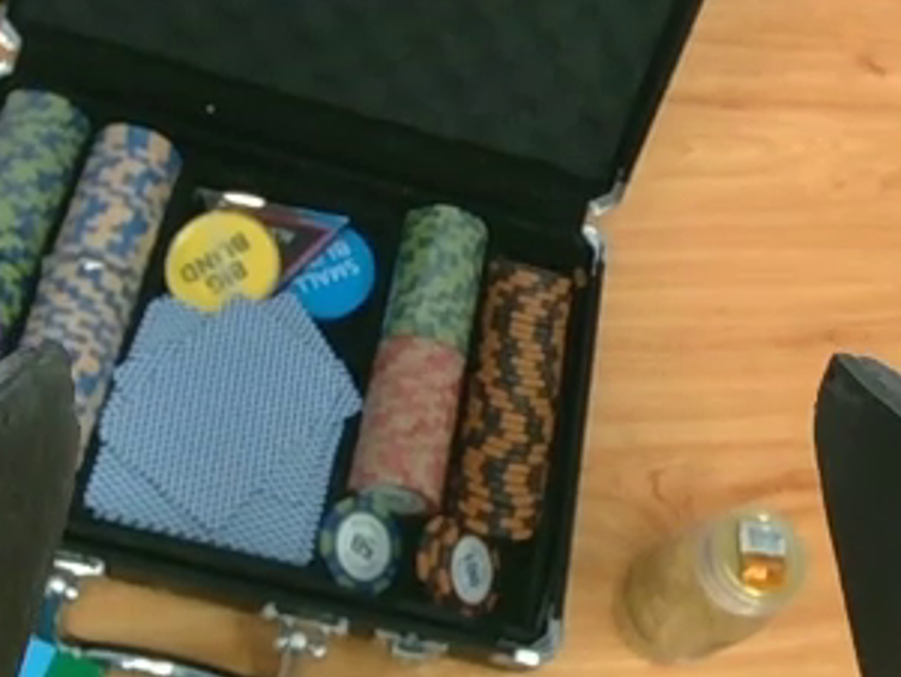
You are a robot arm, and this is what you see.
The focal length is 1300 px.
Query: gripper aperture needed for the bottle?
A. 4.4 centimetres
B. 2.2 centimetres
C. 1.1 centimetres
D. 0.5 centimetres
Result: A
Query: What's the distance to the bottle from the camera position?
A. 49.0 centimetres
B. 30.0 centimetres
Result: A
